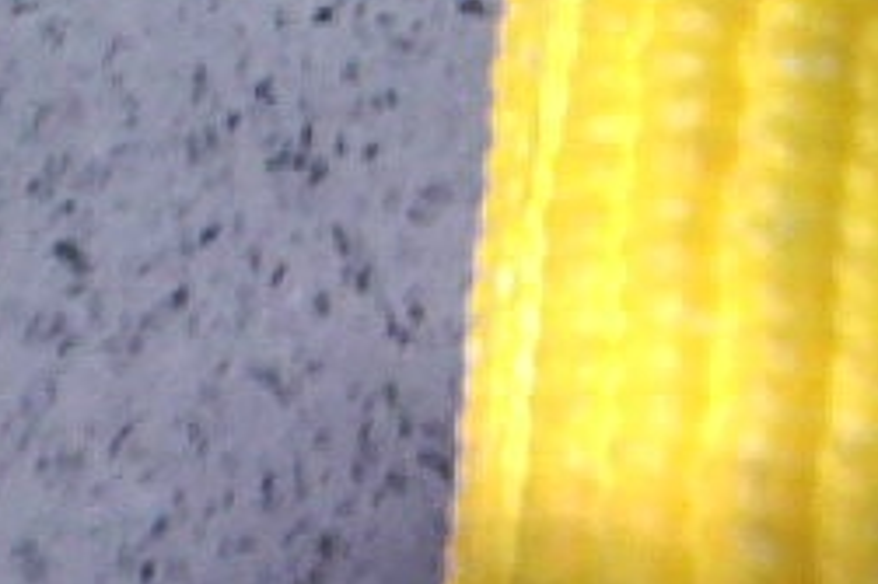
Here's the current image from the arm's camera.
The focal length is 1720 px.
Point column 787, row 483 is 44 millimeters above the counter.
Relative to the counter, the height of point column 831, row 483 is 44 millimeters.
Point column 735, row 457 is 45 millimeters above the counter.
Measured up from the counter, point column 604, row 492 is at 43 millimeters.
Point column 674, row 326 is 45 millimeters above the counter.
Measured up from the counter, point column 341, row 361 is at 0 millimeters.
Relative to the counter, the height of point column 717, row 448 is 45 millimeters.
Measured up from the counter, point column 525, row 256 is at 37 millimeters.
